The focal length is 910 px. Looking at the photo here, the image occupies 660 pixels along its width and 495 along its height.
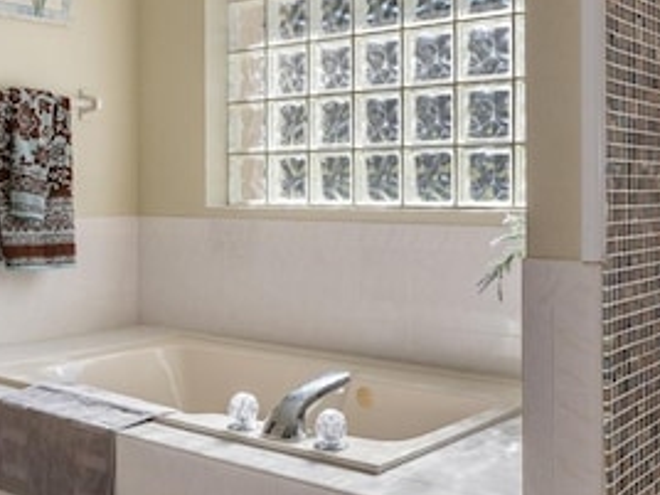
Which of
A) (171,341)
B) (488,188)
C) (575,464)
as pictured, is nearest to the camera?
(575,464)

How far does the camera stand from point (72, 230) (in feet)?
11.2

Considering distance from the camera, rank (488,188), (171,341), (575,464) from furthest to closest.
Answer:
(171,341)
(488,188)
(575,464)

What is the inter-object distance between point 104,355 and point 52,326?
0.43 metres

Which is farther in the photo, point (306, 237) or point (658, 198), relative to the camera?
point (306, 237)

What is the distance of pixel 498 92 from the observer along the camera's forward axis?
2.91 metres

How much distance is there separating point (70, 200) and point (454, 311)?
152 cm

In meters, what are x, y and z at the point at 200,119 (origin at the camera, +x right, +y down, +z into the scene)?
(-0.52, -0.51, 3.59)

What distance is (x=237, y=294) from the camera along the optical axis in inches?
137

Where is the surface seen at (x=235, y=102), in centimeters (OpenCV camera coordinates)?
(-38, -58, 361)

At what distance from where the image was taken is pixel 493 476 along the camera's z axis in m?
1.91

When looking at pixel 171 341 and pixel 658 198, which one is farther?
pixel 171 341

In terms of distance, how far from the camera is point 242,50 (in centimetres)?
357

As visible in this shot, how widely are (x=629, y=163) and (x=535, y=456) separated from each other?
524 mm

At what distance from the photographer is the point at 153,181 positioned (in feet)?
12.4

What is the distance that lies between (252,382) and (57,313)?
2.86 feet

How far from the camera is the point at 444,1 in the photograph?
3.00m

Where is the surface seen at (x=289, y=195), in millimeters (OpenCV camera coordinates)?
(-160, -199, 3463)

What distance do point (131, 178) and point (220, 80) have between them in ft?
1.92

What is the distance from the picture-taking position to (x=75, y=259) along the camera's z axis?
3.46 m

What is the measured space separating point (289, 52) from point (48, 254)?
3.86 ft

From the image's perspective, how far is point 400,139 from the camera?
3124mm

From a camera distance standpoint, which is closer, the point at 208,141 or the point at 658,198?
the point at 658,198
